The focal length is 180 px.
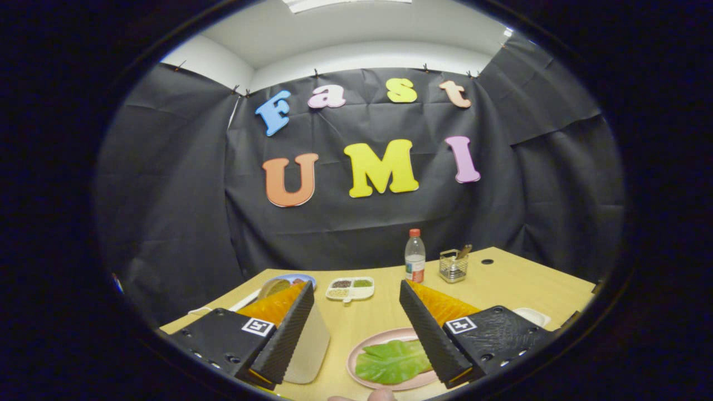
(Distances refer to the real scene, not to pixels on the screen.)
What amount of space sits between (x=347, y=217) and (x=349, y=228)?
0.199 ft

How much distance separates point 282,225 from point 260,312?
86.0 centimetres

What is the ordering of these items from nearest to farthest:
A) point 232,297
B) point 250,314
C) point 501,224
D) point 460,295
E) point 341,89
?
point 250,314 → point 460,295 → point 232,297 → point 501,224 → point 341,89

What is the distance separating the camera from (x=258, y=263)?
2.737 feet

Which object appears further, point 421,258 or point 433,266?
point 433,266

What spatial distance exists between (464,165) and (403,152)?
1.193 feet

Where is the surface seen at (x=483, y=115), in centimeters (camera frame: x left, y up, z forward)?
(-80.5, 66.5, 82.9)

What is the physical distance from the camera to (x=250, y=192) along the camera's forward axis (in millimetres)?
840

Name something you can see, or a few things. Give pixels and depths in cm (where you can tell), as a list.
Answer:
- greens (389, 361)
- table (501, 284): 36.9 cm

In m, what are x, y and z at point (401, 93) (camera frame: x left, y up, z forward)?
(-0.250, 0.784, 0.897)

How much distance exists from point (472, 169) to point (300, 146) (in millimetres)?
985

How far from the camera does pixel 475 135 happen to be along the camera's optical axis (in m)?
0.85

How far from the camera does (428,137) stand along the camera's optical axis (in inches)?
35.51

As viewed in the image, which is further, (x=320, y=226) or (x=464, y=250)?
(x=320, y=226)

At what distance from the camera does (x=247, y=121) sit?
861mm

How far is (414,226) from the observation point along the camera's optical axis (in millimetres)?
880

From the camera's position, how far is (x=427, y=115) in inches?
35.44

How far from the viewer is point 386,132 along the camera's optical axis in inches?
35.66
